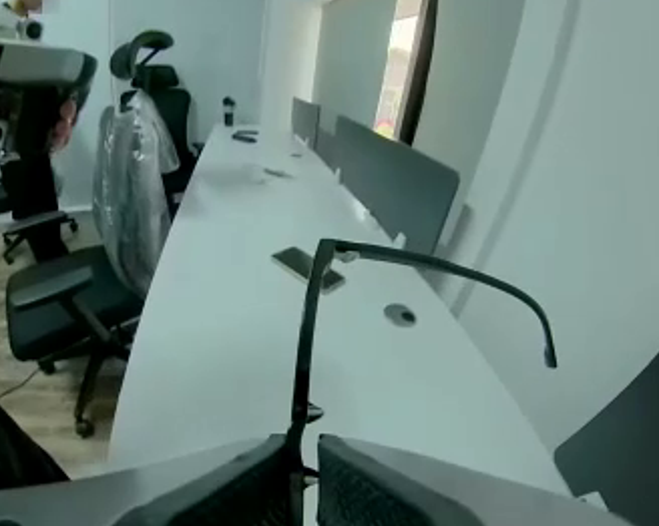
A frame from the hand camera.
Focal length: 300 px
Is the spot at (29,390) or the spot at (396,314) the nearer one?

the spot at (396,314)

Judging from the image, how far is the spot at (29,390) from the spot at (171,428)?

130.1cm

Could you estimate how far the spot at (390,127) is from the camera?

129.3cm

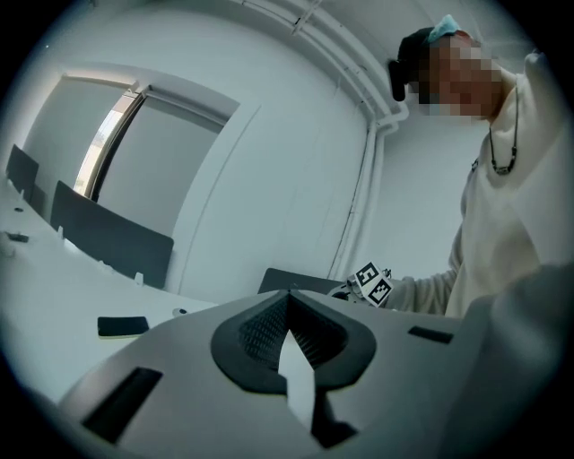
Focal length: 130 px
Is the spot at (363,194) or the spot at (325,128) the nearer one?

the spot at (325,128)

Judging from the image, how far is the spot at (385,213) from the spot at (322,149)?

85.8cm

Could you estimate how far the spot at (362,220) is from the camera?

118.3cm

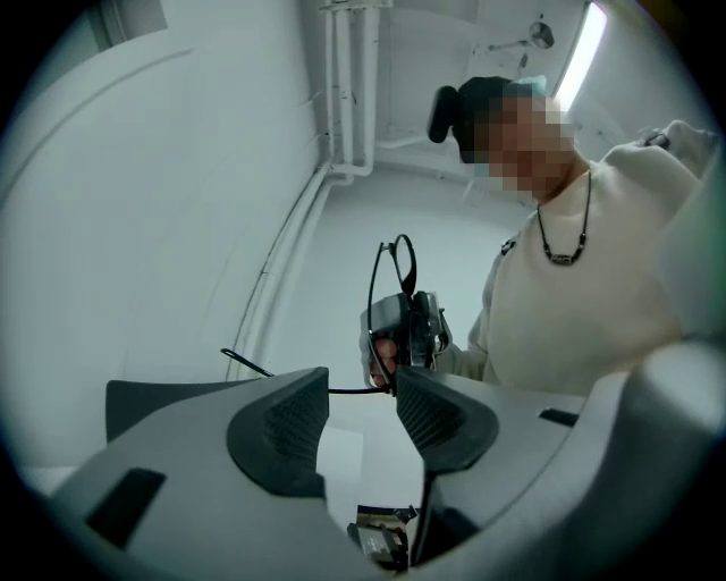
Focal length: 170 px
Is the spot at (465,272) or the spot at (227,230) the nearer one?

the spot at (227,230)

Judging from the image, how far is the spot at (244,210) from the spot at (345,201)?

114.6cm

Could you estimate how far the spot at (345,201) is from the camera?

164.1cm

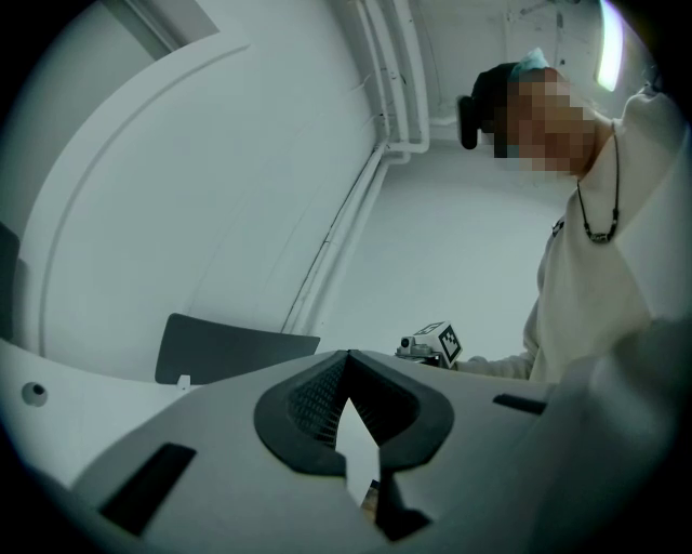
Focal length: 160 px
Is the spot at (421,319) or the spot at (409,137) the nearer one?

the spot at (421,319)

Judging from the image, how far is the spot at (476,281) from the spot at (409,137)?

143.3cm

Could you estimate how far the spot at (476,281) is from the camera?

100.2cm

